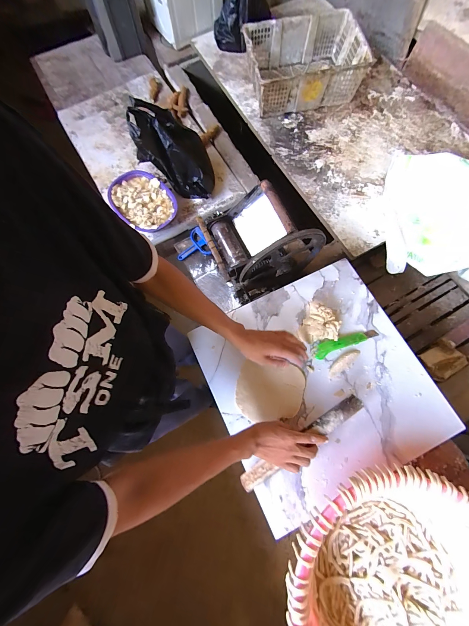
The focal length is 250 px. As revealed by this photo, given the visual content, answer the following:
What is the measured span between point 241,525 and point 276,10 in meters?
2.871

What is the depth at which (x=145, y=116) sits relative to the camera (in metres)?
0.837

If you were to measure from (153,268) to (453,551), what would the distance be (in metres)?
0.805

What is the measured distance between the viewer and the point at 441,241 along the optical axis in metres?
0.867

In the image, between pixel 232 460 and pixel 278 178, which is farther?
pixel 278 178

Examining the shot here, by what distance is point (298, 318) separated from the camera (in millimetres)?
661

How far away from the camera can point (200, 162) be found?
3.282 ft

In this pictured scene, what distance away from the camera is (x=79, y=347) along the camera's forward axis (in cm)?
28.4

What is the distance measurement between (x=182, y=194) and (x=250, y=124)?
0.480 m

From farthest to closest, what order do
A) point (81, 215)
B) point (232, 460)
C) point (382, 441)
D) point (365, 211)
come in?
1. point (365, 211)
2. point (382, 441)
3. point (232, 460)
4. point (81, 215)

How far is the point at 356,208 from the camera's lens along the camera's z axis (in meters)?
1.009

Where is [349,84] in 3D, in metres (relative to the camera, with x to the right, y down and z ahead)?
(0.511, -1.014, 1.108)

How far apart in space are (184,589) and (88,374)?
1.665 m

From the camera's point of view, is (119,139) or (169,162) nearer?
(169,162)

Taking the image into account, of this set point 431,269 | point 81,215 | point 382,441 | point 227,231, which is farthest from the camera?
point 431,269

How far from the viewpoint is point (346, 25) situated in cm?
112.4

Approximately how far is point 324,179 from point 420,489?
3.506 feet

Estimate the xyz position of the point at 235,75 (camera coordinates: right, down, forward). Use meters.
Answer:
(0.006, -1.148, 1.206)

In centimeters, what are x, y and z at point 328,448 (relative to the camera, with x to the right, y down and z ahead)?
(21.8, 31.3, 57.7)

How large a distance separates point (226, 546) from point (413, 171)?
1.997 metres

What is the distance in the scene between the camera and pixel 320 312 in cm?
62.3

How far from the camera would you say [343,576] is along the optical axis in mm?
502

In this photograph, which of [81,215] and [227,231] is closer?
[81,215]
